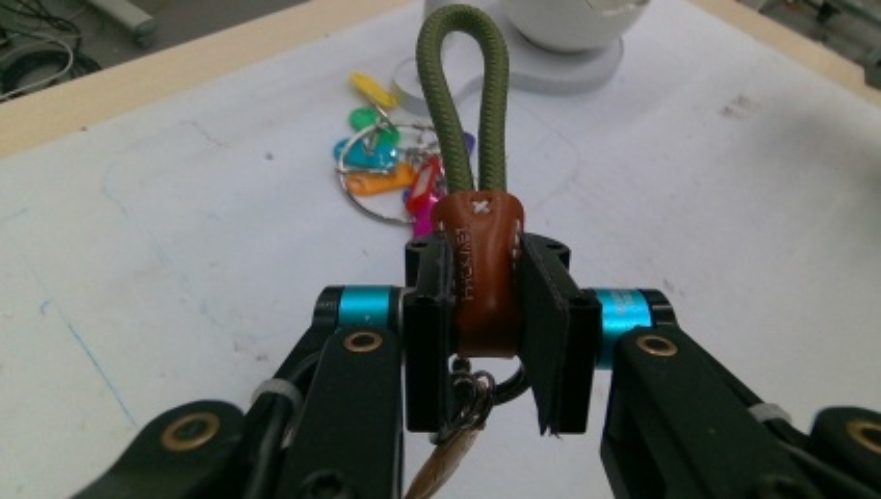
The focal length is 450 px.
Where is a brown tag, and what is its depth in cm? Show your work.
Location: (474, 215)
Edge pixels: (477, 192), (477, 356)
Span in pixels = 356 - 192 = 164 px
Actual span ~ 3.9 cm
Depth = focal length * actual span / span in pixels = 450 * 3.9 / 164 = 10.7 cm
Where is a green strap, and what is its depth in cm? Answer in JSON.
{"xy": [493, 50], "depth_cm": 12.8}
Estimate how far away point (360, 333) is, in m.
0.071
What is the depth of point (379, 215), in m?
0.291
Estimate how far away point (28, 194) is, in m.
0.265
